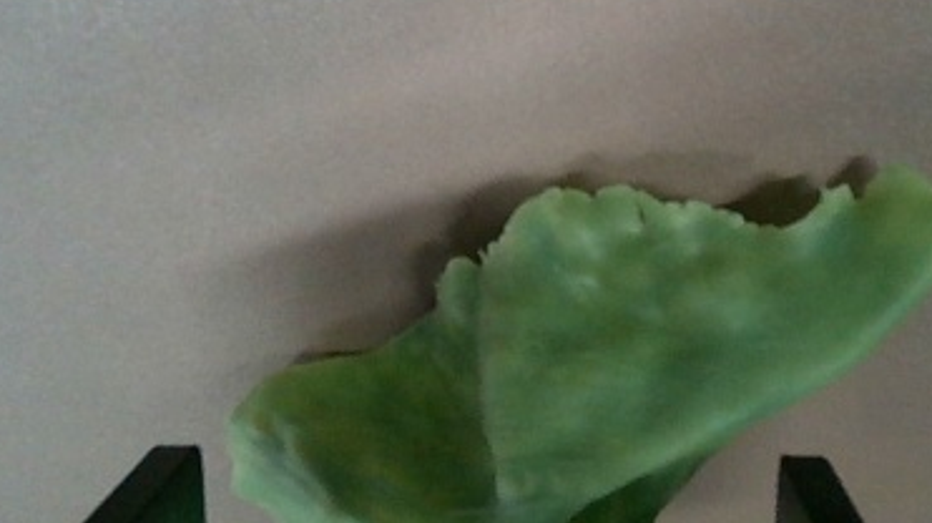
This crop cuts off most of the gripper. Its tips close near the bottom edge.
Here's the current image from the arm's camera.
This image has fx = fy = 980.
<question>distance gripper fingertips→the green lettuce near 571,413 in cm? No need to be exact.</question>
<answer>It measures 4 cm.</answer>
